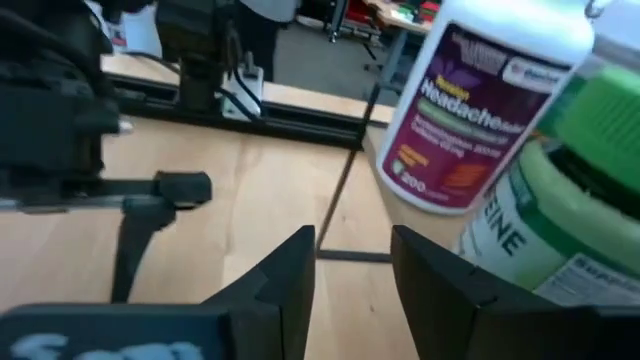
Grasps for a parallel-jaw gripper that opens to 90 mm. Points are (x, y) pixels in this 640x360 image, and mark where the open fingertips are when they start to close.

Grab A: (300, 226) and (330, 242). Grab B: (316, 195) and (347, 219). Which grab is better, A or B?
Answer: B

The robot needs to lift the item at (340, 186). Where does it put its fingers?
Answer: [[326, 189], [348, 197]]

